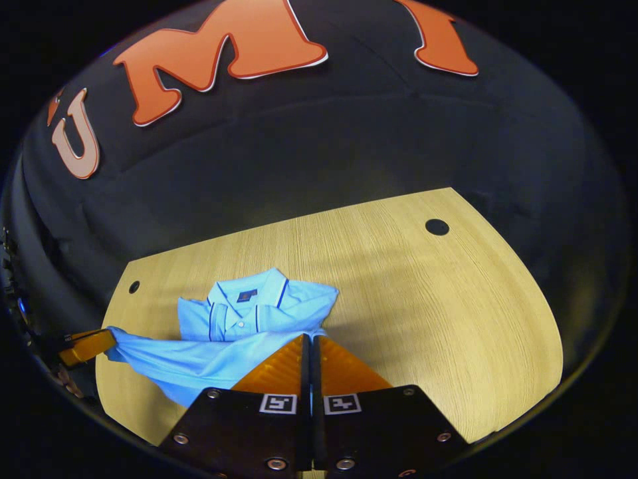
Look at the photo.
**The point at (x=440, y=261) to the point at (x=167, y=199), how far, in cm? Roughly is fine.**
60

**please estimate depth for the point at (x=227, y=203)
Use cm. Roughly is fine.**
45

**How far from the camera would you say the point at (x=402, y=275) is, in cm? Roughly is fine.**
34

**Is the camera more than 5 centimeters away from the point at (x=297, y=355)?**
yes

